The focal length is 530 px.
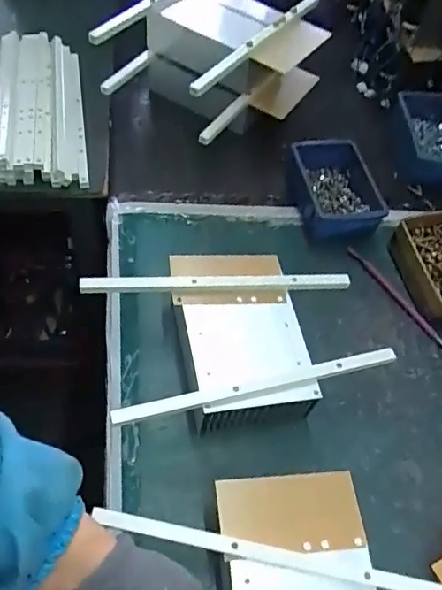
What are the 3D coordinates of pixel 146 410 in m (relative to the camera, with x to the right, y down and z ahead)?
(-0.068, 0.106, 0.469)

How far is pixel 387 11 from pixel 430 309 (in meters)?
0.571

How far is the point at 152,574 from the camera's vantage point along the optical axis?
342 mm

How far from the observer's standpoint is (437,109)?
91.1 centimetres

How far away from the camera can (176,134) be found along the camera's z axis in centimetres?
80.4

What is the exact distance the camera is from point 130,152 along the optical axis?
0.807 meters

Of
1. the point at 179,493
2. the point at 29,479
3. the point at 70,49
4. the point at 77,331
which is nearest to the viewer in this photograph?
the point at 29,479

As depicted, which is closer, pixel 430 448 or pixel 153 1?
pixel 430 448

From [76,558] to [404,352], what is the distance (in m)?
0.450

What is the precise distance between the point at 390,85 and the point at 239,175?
312 mm

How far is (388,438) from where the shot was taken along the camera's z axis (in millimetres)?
563

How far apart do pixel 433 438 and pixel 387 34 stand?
681 mm

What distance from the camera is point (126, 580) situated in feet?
1.064

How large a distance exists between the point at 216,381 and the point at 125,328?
5.26 inches

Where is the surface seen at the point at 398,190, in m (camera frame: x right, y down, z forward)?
(0.272, -0.159, 0.841)

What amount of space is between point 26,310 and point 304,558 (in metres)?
0.878

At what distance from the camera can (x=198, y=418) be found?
503 mm

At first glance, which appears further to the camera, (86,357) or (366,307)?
(86,357)

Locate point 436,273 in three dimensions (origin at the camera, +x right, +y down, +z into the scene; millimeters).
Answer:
(271, -25, 682)

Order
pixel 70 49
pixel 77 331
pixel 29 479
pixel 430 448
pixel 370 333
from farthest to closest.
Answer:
pixel 77 331
pixel 70 49
pixel 370 333
pixel 430 448
pixel 29 479

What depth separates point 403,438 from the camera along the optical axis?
22.33 inches

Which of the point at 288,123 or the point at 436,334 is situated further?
the point at 288,123

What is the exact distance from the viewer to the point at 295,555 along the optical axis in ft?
1.385
